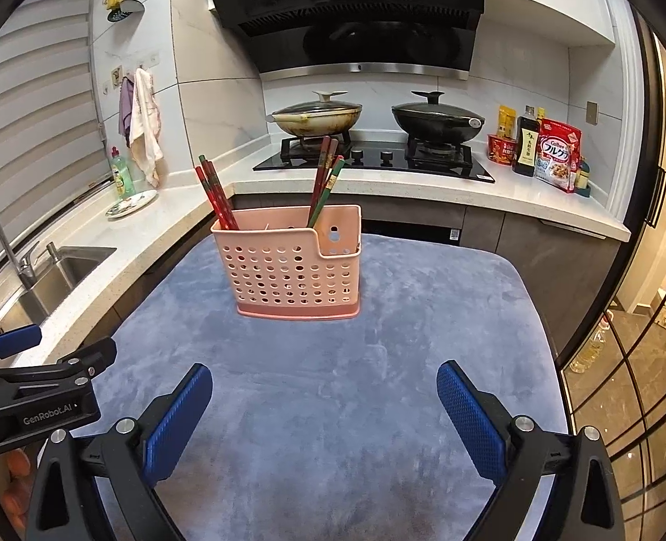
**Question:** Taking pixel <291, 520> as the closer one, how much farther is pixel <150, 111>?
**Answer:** The depth of pixel <150, 111> exceeds that of pixel <291, 520> by 47.7 cm.

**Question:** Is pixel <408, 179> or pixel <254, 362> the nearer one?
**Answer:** Depth-wise, of pixel <408, 179> and pixel <254, 362>, the nearer is pixel <254, 362>.

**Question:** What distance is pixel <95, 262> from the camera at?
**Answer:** From the look of it, pixel <95, 262> is 47.9 cm from the camera.

